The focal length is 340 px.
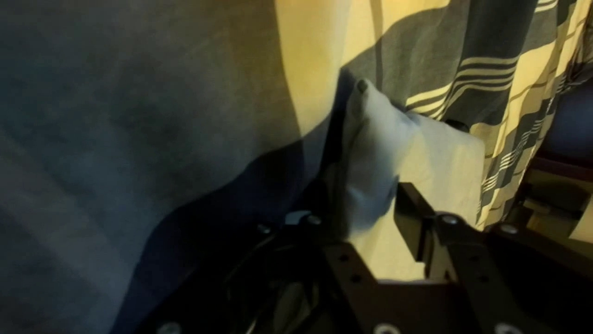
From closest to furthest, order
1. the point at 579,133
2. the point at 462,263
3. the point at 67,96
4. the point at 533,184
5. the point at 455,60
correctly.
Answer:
the point at 67,96, the point at 462,263, the point at 455,60, the point at 579,133, the point at 533,184

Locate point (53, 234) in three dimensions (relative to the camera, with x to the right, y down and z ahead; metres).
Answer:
(-0.053, 0.014, 0.073)

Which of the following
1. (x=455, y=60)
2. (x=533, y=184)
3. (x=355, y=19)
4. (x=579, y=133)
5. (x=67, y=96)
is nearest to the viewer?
(x=67, y=96)

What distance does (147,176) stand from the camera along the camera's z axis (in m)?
0.089

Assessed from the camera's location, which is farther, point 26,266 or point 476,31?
point 476,31

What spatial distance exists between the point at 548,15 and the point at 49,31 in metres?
0.479

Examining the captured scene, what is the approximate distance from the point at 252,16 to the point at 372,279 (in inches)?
3.09

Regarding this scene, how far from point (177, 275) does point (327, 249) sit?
0.166 ft

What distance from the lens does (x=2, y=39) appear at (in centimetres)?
5.8

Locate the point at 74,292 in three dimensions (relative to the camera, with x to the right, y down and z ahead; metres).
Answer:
(-0.051, 0.028, 0.078)

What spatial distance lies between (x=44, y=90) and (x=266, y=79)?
0.195 feet

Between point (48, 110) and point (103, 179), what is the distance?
0.77 inches

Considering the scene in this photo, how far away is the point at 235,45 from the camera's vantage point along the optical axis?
3.73 inches

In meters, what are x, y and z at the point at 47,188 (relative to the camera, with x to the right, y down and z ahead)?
(-0.052, 0.004, 0.071)

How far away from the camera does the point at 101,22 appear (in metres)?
0.068

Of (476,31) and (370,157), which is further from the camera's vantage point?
(476,31)

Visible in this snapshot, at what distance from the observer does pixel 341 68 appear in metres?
0.154

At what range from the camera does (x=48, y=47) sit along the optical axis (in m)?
0.063

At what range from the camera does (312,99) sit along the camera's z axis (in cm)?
12.7

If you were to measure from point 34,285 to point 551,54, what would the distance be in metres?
0.570

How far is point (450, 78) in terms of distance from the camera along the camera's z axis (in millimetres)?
229

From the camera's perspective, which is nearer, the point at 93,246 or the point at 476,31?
the point at 93,246

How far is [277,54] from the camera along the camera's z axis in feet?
0.352
